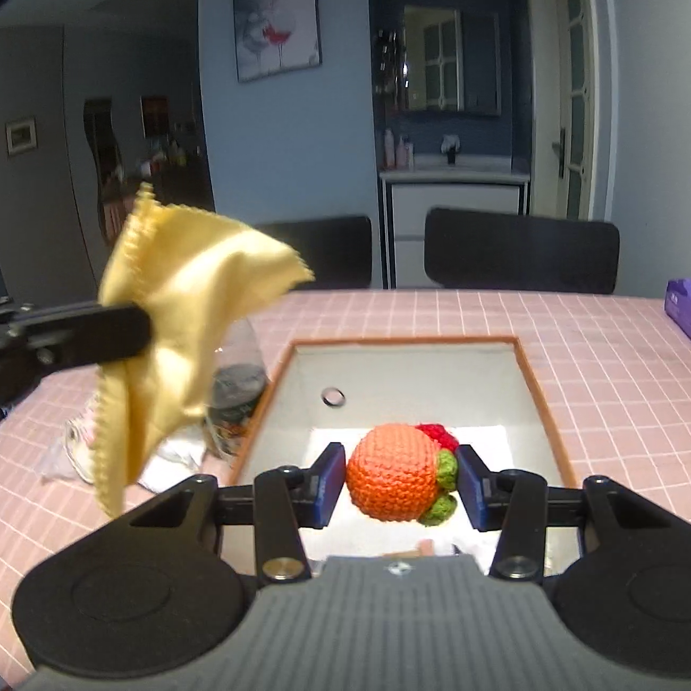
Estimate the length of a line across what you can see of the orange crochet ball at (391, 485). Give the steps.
True size ≈ 3.8 cm
Edge pixels: (390, 520), (394, 423)
Apparent size = sqrt((394 - 390)^2 + (520 - 423)^2) = 97 px
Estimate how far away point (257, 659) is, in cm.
3.8
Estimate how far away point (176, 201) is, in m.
2.583
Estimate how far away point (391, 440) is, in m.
0.150
